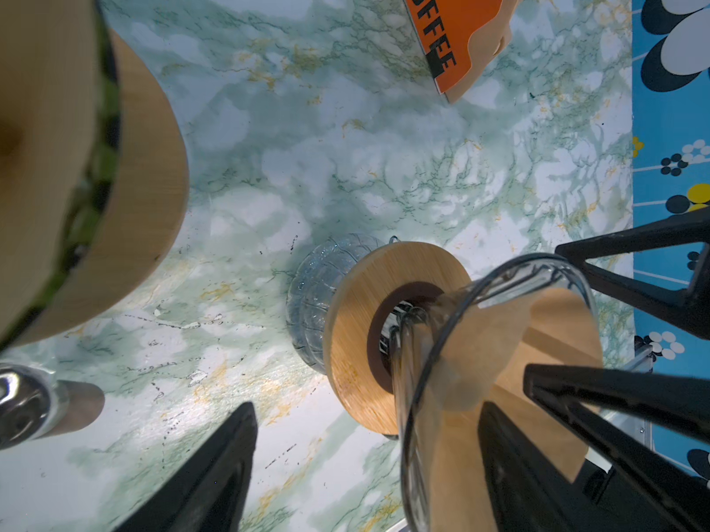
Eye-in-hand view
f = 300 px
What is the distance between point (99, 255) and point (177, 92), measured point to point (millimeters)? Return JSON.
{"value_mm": 153}
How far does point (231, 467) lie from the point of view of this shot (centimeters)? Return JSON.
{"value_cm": 8.4}
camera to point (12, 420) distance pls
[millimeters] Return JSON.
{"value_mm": 103}
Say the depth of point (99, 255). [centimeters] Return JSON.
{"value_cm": 9.4}
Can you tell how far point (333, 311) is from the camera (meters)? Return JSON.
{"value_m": 0.149}
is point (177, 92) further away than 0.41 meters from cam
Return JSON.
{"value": false}
